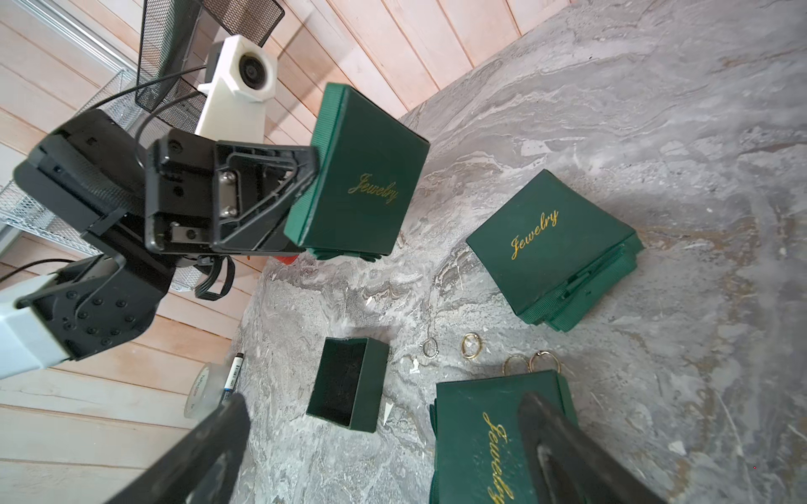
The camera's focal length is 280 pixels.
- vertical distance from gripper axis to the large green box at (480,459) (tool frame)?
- Jog 9.7 centimeters down.
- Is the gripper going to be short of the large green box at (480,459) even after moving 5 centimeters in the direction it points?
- no
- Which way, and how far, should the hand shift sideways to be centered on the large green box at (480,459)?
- About 5.6 centimeters to the right.
